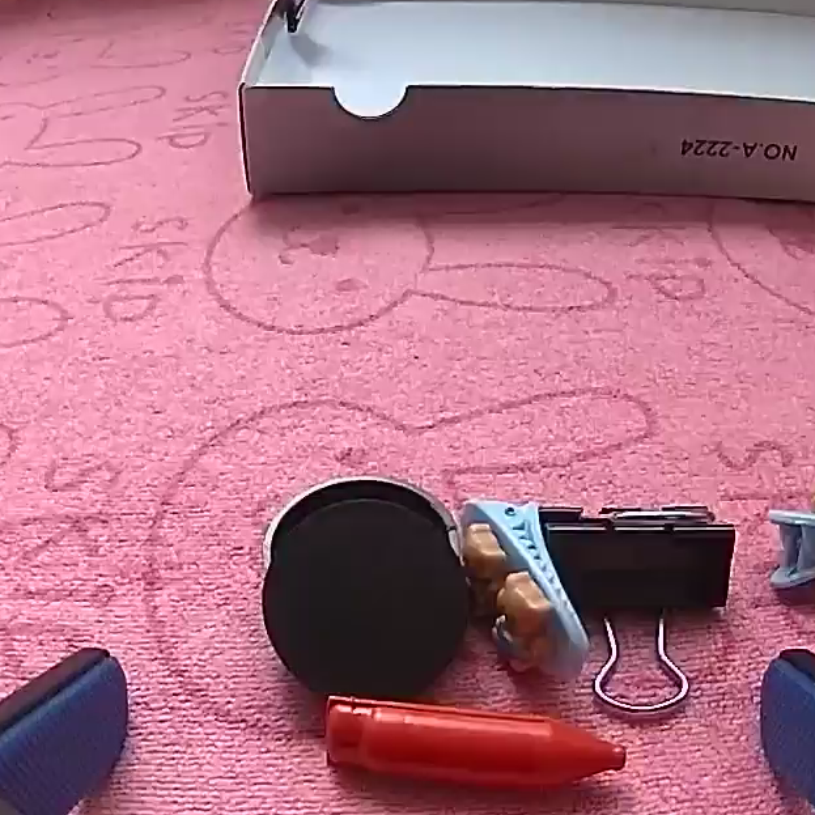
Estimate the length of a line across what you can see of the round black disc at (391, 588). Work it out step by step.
True span ≈ 3.4 cm
Edge pixels: (260, 588), (471, 588)
Apparent span = 471 - 260 = 211 px
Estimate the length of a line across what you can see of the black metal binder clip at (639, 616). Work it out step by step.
True span ≈ 3.6 cm
Edge pixels: (637, 509), (641, 717)
Apparent span = sqrt((641 - 637)^2 + (717 - 509)^2) = 208 px
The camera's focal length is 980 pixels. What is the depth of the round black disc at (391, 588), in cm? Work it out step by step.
Depth = focal length * true span / apparent span = 980 * 3.4 / 211 = 15.8 cm
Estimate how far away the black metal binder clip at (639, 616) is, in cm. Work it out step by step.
Depth = focal length * true span / apparent span = 980 * 3.6 / 208 = 17.0 cm
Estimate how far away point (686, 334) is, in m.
0.236
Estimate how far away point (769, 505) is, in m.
0.191
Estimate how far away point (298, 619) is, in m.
0.154
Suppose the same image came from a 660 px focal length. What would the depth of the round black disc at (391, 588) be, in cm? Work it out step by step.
Depth = focal length * true span / apparent span = 660 * 3.4 / 211 = 10.6 cm
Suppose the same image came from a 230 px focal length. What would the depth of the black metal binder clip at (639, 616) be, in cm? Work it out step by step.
Depth = focal length * true span / apparent span = 230 * 3.6 / 208 = 4.0 cm
